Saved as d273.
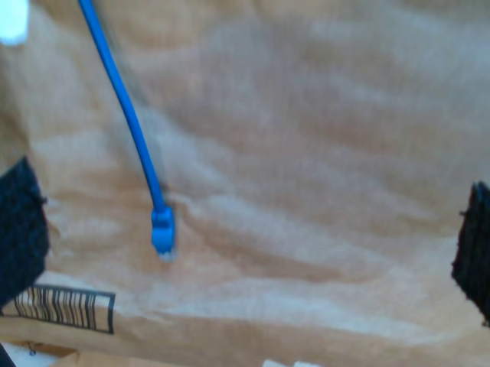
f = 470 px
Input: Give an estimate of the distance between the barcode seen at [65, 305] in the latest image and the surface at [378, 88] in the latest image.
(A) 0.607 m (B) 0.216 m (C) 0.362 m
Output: (B)
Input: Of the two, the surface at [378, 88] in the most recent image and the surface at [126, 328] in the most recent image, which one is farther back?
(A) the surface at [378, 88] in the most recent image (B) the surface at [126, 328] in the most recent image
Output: (B)
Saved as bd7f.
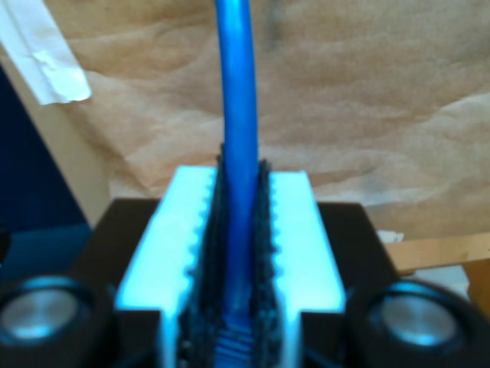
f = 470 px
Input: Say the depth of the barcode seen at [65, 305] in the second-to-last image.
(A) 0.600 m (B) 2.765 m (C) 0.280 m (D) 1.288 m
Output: (C)
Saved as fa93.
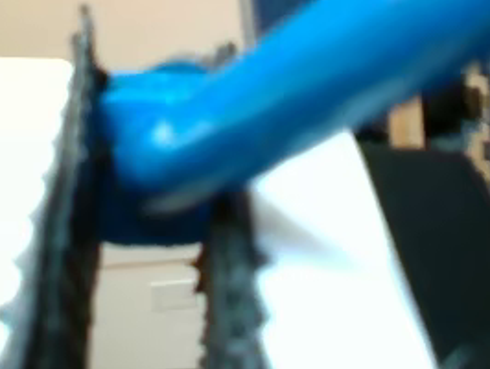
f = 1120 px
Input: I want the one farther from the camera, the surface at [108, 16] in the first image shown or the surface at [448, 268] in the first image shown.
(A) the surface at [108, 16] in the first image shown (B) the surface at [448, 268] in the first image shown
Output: (B)
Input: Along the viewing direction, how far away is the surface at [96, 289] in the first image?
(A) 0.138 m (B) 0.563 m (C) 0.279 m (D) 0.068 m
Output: (C)
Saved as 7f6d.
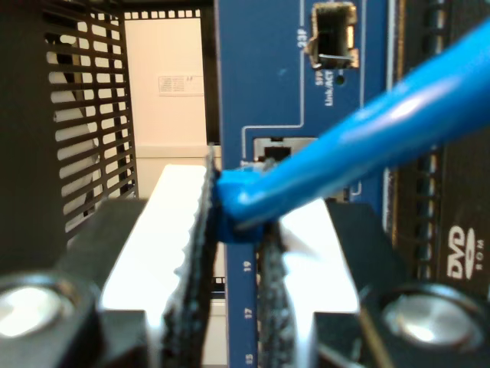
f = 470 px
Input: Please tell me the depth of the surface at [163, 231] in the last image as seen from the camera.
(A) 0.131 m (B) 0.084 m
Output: (B)
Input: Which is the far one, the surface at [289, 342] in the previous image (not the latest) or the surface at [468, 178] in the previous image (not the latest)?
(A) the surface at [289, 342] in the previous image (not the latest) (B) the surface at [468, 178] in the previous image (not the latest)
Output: (B)
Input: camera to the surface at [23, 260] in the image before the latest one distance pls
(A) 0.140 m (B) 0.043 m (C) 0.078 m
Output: (C)
